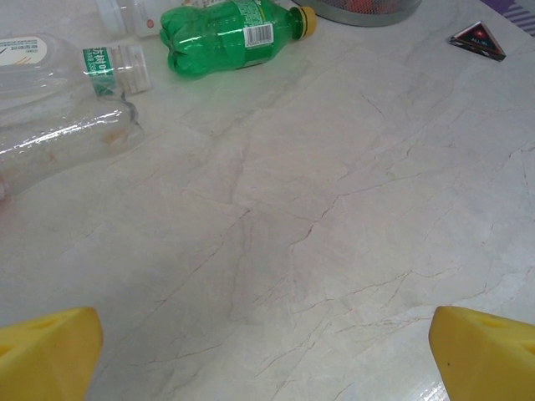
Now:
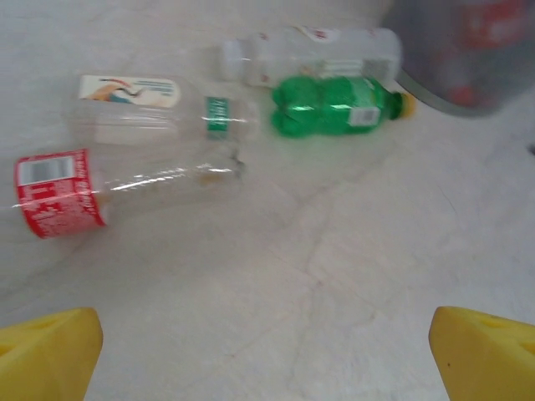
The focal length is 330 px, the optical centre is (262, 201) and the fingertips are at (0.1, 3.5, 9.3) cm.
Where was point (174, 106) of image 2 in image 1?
[42, 61]
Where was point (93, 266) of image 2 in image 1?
out of view
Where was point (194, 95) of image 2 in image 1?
[68, 50]
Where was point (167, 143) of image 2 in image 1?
[46, 103]
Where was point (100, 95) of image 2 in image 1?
out of view
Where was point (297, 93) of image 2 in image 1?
[178, 23]
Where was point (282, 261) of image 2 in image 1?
[203, 198]
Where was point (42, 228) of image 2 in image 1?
out of view
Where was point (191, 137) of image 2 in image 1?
[73, 94]
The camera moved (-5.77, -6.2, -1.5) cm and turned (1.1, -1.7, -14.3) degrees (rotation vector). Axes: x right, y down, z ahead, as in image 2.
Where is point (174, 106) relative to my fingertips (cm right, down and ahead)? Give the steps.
Same point in image 1: (42, 61)
Lens distortion: small
Without the rotation = (42, 61) rotated by (-1.1, 1.7, 14.3) degrees = (97, 23)
Shift in y = 23 - 106 = -83 px
Pixels from centre = 23 - 201 = -178 px
Depth = (focal length · move down - pixels from centre · move ahead) / shift = (330 · (-6.2) - (-178) · (-1.5)) / (-83) = (-2046 - 267) / (-83) = -2313 / (-83) = 27.9 cm
Right of the camera = (x - centre x) · depth / focal length = (174 - 262) · 27.9 / 330 = -7.4 cm
Down from the camera = (y - centre y) · depth / focal length = (106 - 201) · 27.9 / 330 = -8.0 cm
Offset = (right, down, depth) - fingertips = (-7.4, -8.0, 27.9) - (0.1, 3.5, 9.3) = (-7.5, -11.5, 18.6) cm
Between the fingers? no
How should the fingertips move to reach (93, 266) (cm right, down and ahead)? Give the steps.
Same point in image 1: out of view, so can't triangulate
Estimated depth ≈ 26.1 cm
Right of the camera ≈ -13.6 cm
Down from the camera ≈ 5.2 cm
Offset = (right, down, depth) - fingertips = (-13.6, 5.2, 26.1) - (0.1, 3.5, 9.3) = (-13.7, 1.7, 16.8) cm
Between the fingers? no
